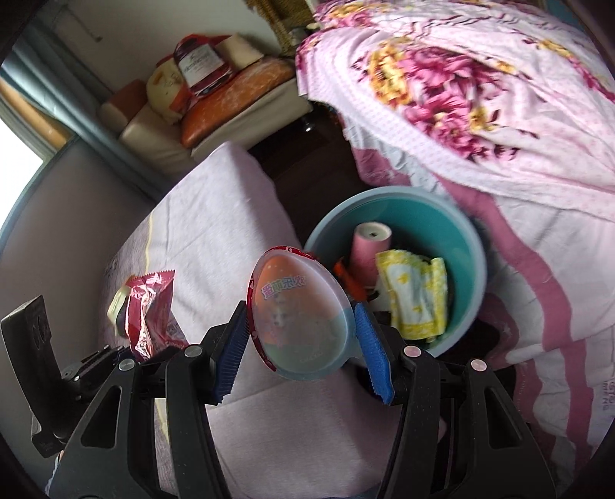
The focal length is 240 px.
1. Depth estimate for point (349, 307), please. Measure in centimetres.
Estimated at 12.6cm.
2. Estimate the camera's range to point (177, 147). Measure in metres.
Roughly 0.964m from the viewpoint.
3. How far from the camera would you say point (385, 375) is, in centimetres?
Somewhere near 6.8cm.
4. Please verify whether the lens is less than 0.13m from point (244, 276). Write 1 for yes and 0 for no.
0
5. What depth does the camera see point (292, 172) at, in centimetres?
It's about 115.0cm away.
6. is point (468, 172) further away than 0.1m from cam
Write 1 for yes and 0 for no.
1
